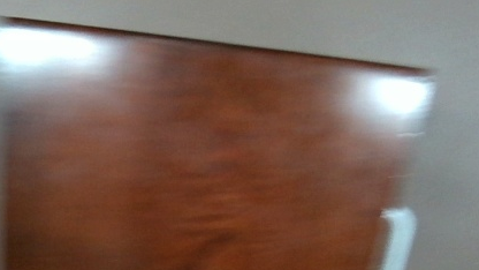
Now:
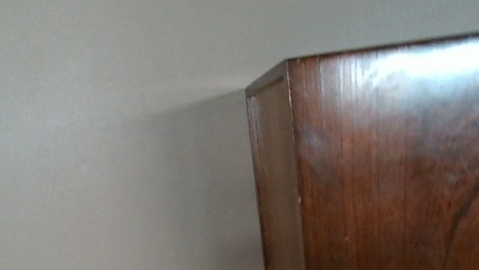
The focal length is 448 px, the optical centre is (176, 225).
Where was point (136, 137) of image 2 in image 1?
out of view
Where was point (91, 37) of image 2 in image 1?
out of view
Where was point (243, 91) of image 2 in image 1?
hidden
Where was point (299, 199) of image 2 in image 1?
[1, 195]
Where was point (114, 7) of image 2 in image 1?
out of view
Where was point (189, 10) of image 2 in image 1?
out of view
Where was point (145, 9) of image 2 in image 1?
out of view
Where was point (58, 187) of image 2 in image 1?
out of view
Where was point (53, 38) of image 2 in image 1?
out of view
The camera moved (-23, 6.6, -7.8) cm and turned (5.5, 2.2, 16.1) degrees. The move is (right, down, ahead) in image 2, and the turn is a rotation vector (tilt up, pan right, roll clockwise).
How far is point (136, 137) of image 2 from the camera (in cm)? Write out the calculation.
Match in image 1: out of view, so can't triangulate
Depth: about 57.1 cm
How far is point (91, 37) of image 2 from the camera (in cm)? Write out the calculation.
Match in image 1: out of view, so can't triangulate
Depth: about 54.9 cm
